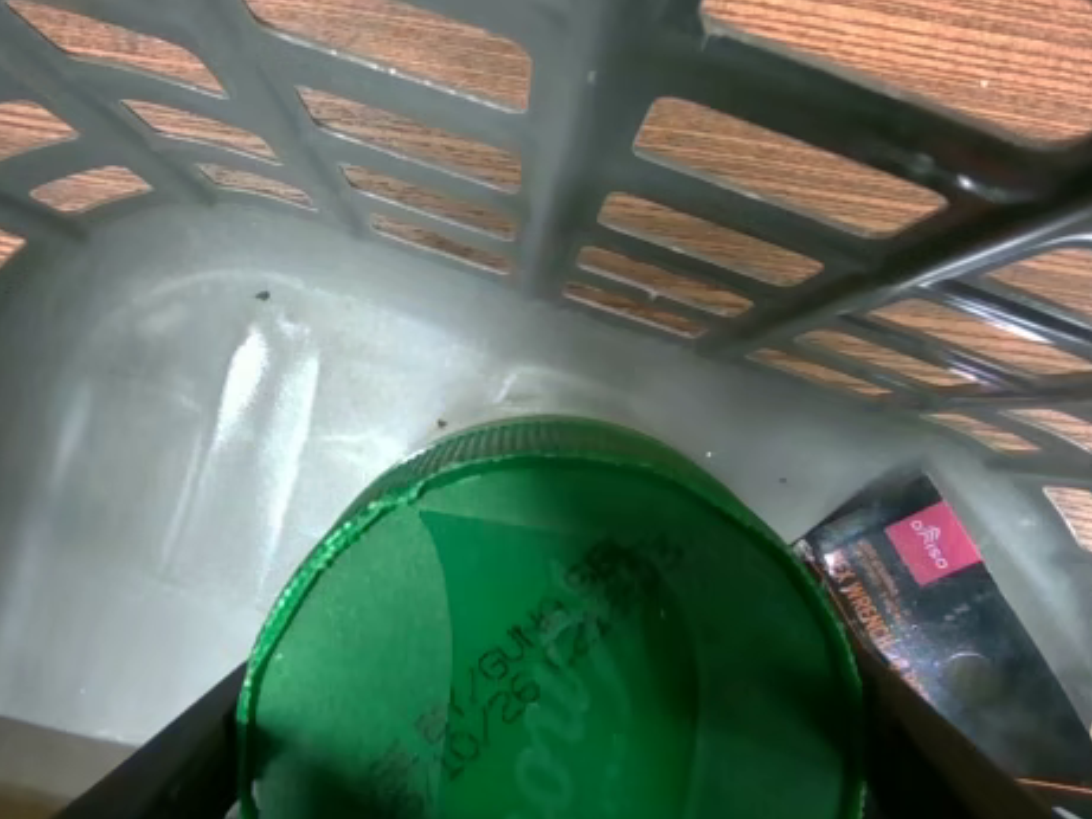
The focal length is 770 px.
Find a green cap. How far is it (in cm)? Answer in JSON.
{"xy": [550, 666], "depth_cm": 7.5}
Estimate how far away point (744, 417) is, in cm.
16.0
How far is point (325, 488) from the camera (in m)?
0.162
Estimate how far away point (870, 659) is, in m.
0.085
